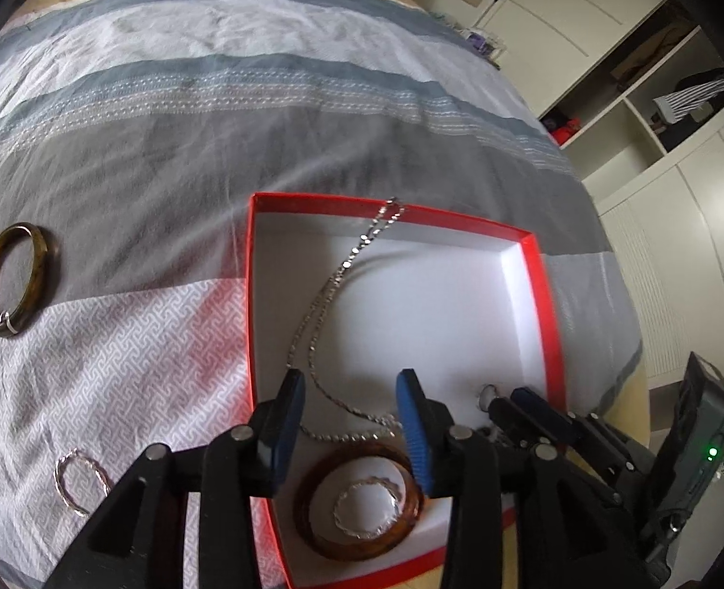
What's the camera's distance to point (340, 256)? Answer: It's 176 mm away.
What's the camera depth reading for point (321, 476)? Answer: It's 130 mm away.
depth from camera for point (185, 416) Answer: 117 mm.
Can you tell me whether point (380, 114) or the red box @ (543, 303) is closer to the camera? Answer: The red box @ (543, 303) is the nearer one.
